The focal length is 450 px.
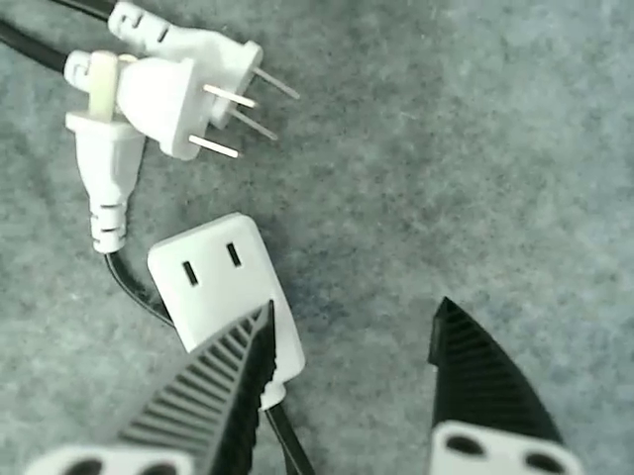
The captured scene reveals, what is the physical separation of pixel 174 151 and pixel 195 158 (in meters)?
0.02

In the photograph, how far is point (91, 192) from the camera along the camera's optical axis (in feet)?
0.38

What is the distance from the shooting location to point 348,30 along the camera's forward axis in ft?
0.40

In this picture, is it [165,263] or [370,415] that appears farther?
[370,415]

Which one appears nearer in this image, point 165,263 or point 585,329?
point 165,263

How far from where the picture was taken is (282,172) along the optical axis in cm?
12.8

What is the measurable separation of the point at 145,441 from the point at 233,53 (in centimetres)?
8.4

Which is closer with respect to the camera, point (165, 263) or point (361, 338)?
point (165, 263)

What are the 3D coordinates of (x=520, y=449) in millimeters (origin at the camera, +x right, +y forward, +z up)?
(33, 72, -34)

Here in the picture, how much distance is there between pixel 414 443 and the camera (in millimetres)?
149

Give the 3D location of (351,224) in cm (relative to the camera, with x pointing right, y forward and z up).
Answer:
(1.1, 13.3, 0.4)

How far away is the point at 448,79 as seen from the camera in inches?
4.97

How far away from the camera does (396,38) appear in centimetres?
12.3

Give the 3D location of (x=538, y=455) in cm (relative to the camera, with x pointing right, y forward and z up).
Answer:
(3.5, 7.1, -3.4)

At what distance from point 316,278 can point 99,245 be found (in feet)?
0.20

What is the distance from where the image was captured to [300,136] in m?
0.13

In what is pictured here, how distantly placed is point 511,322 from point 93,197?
12.8 cm

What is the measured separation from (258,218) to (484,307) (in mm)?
76

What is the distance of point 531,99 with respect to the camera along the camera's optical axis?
0.423 feet

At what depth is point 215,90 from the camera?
0.10 meters

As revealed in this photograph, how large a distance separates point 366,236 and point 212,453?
0.08 m
